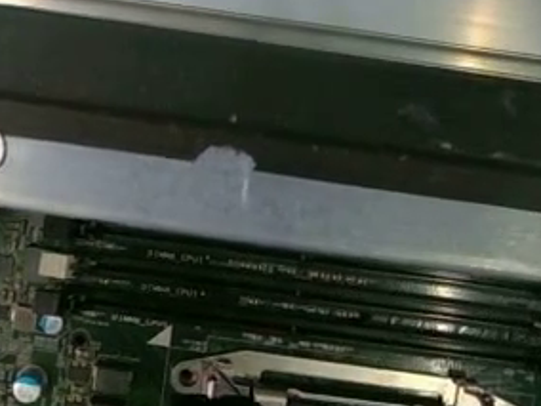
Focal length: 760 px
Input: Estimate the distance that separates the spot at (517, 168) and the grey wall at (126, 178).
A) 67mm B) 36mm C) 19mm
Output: B
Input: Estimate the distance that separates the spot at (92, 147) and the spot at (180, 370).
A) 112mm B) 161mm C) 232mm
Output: B
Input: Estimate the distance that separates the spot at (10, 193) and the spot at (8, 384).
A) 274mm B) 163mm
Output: B
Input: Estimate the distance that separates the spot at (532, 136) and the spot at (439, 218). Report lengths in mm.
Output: 11mm
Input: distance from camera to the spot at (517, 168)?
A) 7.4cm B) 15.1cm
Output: A
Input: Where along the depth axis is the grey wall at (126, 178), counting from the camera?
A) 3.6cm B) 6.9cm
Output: B
